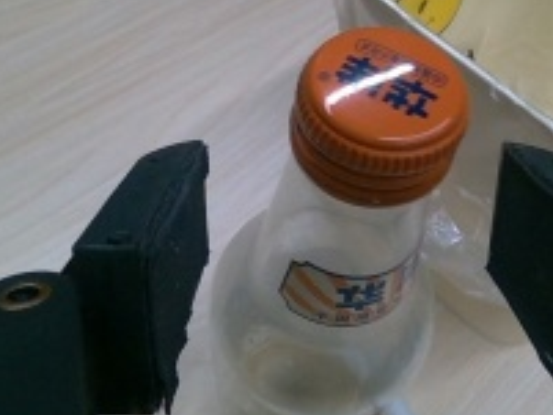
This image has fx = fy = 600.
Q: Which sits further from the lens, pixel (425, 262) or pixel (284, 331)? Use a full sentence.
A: Between pixel (284, 331) and pixel (425, 262), the greater distance from the camera belongs to pixel (425, 262).
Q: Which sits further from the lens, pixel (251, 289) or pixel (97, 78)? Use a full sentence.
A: Between pixel (97, 78) and pixel (251, 289), the greater distance from the camera belongs to pixel (97, 78).
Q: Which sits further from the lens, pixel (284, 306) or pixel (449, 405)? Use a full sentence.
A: Between pixel (449, 405) and pixel (284, 306), the greater distance from the camera belongs to pixel (449, 405).
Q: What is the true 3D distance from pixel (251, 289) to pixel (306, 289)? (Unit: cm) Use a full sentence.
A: The Euclidean distance from pixel (251, 289) to pixel (306, 289) measures 2.4 cm.
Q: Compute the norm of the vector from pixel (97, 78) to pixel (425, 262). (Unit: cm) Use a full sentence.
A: Going straight from pixel (97, 78) to pixel (425, 262) covers 23.7 cm.
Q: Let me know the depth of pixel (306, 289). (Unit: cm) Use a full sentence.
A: As far as I can tell, pixel (306, 289) is 12.7 cm from the camera.
